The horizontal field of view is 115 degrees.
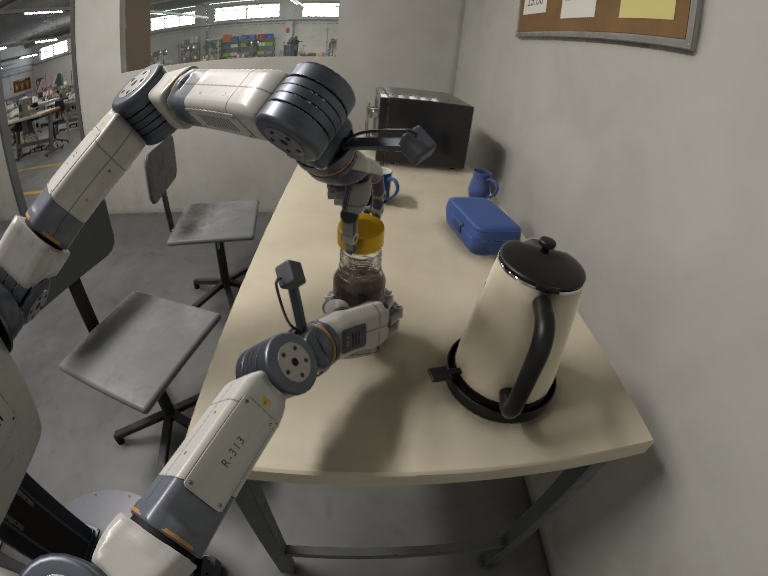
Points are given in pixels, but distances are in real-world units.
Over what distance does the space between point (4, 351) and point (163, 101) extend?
1.290ft

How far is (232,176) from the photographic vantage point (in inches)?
101.76

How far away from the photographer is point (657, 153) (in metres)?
0.644

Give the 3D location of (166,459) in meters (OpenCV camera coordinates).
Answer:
(-0.715, 0.564, 1.033)

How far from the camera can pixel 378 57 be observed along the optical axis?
2178 mm

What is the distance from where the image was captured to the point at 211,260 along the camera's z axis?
2168 mm

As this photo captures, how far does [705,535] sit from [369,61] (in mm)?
2701

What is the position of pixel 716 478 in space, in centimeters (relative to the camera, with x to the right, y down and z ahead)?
(58.5, 33.5, 43.3)

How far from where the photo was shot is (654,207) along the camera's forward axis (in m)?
0.671

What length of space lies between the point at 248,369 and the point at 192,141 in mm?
2633

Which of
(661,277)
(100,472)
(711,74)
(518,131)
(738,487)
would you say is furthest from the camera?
(518,131)

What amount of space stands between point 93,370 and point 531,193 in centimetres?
151.0

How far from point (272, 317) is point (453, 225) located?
532 mm

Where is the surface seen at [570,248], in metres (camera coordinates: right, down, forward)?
(0.546, -0.116, 1.030)

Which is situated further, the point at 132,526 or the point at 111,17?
the point at 111,17

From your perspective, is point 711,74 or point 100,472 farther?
point 100,472

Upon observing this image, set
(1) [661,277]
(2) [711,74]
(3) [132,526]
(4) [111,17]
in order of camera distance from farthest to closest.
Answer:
(4) [111,17]
(1) [661,277]
(2) [711,74]
(3) [132,526]

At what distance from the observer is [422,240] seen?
936 mm

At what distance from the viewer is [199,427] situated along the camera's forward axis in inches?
12.12

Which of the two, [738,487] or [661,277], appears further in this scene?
[661,277]

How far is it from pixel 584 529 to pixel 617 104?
1.111m

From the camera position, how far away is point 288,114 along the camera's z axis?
27.8cm

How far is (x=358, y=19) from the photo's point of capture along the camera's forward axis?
202.0cm
